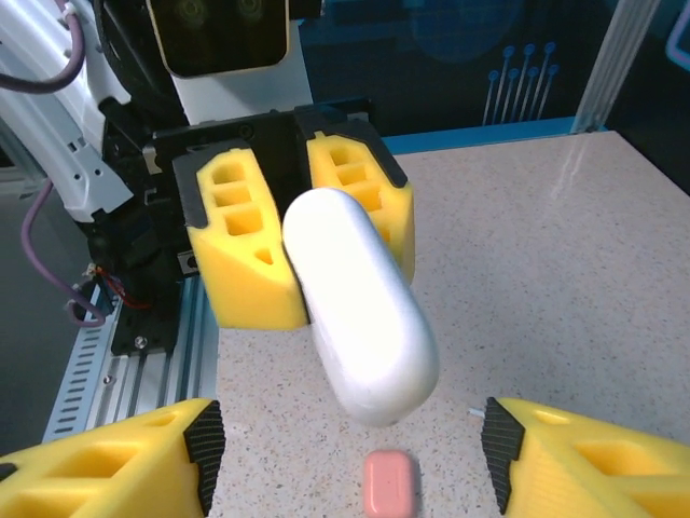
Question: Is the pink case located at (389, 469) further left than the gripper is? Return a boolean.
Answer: false

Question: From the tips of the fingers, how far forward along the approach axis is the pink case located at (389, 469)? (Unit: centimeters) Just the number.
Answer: 18.4

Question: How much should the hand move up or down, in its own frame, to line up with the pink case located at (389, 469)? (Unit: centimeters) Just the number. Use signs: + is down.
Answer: +25.5

